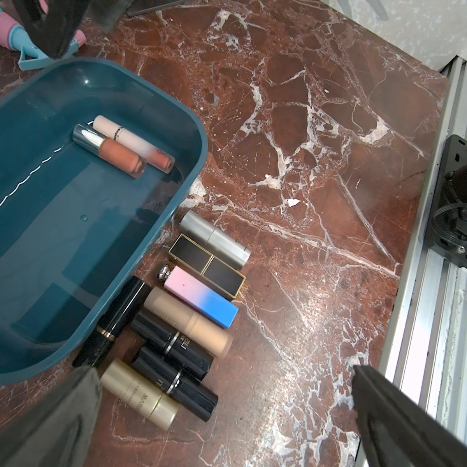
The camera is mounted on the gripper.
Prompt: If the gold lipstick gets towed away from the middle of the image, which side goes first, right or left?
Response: left

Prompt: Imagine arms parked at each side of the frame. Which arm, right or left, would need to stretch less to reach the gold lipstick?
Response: left

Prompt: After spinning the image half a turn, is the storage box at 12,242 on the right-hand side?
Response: yes

